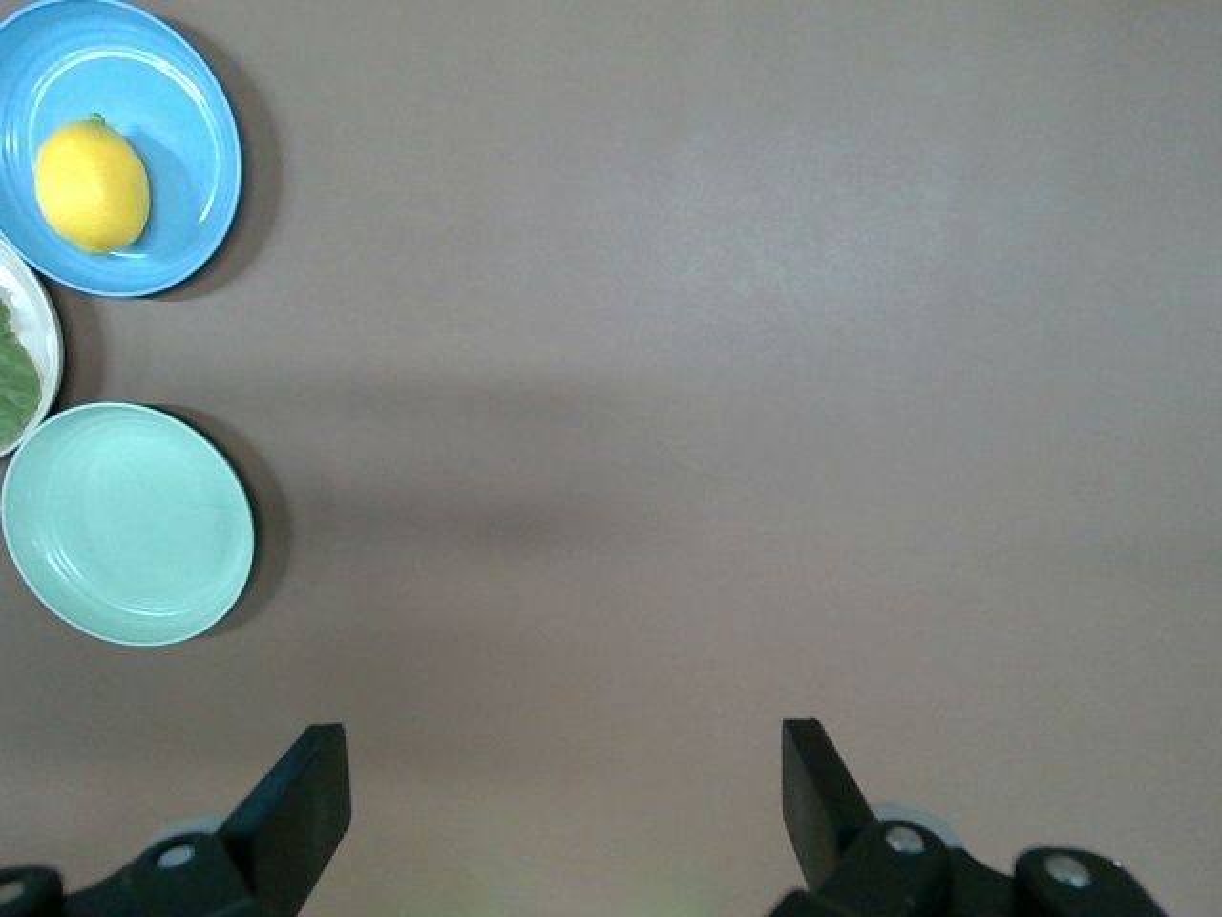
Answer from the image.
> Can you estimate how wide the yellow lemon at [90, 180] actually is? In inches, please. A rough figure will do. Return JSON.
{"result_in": 3}
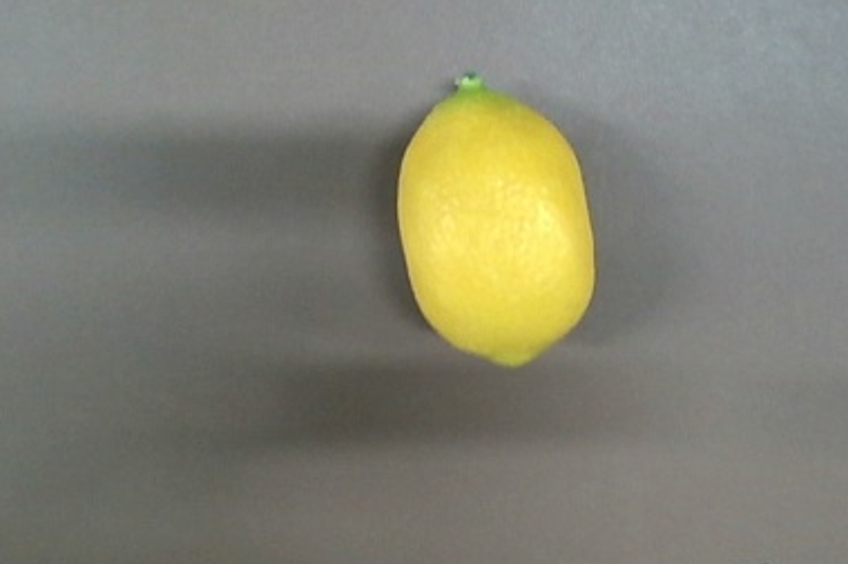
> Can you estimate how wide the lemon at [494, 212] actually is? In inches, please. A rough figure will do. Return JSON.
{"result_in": 2}
